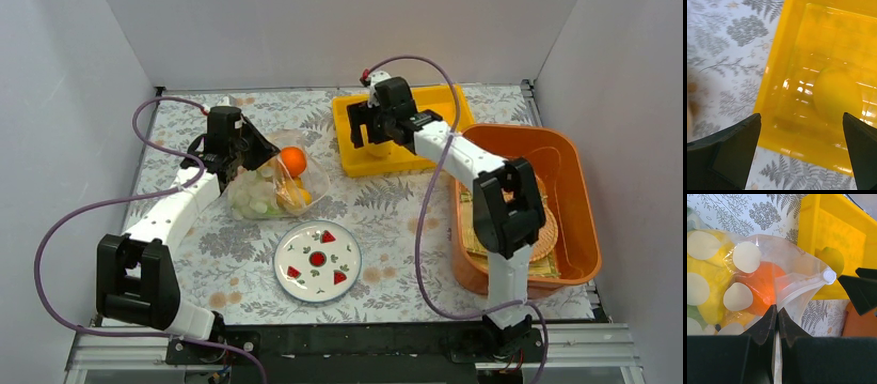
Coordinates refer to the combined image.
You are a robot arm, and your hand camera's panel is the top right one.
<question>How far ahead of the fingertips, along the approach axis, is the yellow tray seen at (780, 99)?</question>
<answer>0.083 meters</answer>
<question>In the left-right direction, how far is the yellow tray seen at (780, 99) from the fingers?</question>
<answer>Left by 0.037 meters</answer>
